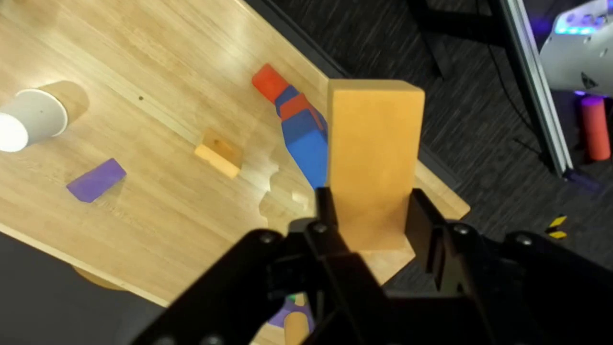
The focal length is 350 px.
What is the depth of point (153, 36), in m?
0.530
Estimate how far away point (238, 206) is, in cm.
68.5
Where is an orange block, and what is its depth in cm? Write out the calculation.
Location: (376, 138)
Opposite edges: (328, 164), (415, 166)
Size in pixels = √((415 - 328)² + (166 - 164)²) = 87 px
Physical size ≈ 4.1 cm
Depth = focal length · physical size / size in pixels = 350 · 4.1 / 87 = 16.5 cm
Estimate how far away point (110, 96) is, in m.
0.566
